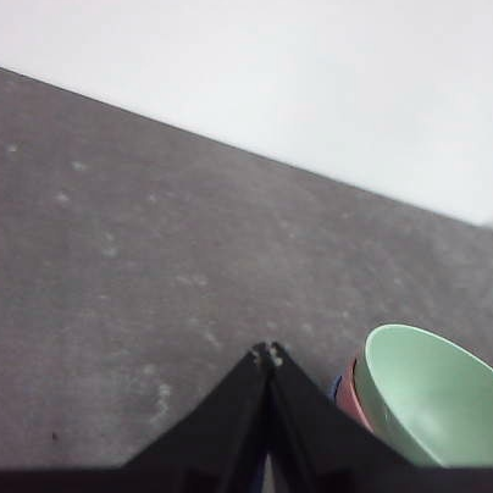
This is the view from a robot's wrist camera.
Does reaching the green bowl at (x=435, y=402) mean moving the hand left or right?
Relative to the end effector, the green bowl at (x=435, y=402) falls on the right.
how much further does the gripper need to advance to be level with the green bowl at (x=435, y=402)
Ignoring sideways offset, the green bowl at (x=435, y=402) is ahead of the fingertips along the gripper's axis by 23.8 centimeters.
